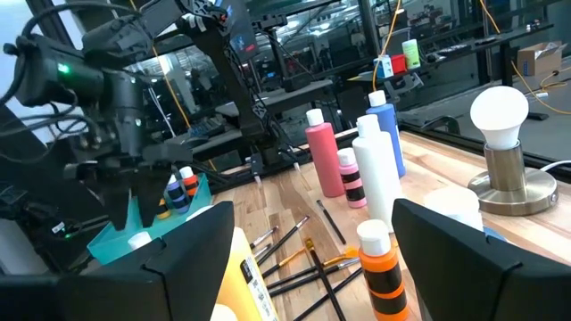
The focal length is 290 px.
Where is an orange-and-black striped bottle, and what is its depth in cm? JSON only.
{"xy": [377, 252], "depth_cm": 24.8}
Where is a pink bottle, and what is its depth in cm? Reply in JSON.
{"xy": [322, 142], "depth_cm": 51.7}
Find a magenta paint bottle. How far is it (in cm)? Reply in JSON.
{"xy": [345, 154], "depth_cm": 46.4}
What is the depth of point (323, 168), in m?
0.54
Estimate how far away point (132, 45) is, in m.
0.38
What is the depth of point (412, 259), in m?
0.09
